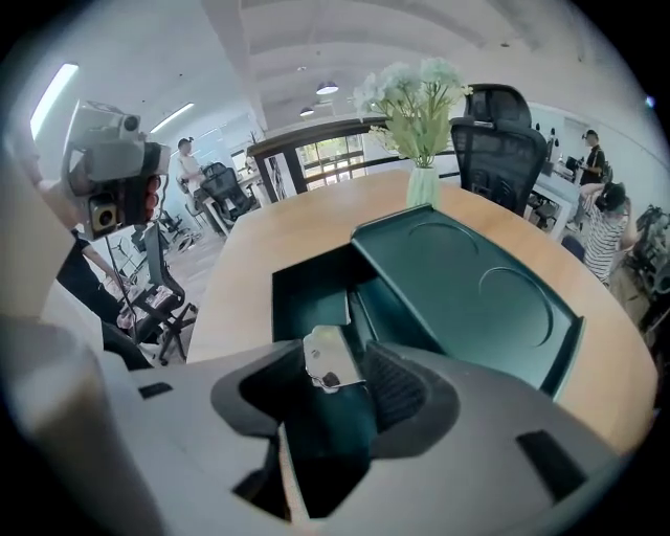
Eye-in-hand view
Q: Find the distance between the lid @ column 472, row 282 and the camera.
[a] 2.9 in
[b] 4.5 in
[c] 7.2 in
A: [b]
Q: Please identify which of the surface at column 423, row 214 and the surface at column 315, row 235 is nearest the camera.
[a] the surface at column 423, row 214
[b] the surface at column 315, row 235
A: [a]
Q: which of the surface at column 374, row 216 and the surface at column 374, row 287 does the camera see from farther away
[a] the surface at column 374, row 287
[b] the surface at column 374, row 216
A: [b]
